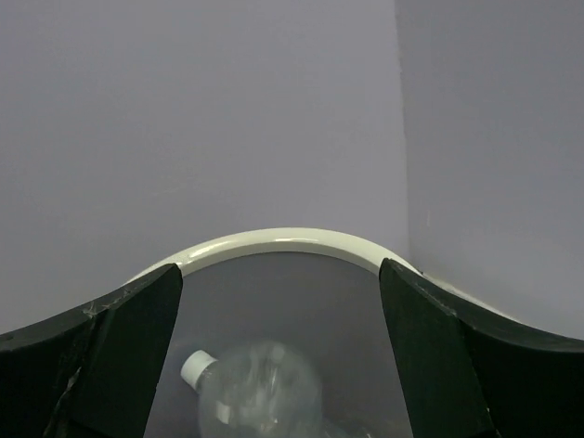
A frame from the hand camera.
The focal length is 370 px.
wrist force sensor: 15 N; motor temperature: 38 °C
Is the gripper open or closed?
The gripper is open.

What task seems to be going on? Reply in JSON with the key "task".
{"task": "reaching for a translucent object in a round-rimmed container"}

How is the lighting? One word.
Dim

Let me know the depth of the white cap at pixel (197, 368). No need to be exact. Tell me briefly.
The camera is separated from the white cap at pixel (197, 368) by 32 centimeters.

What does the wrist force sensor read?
15 N

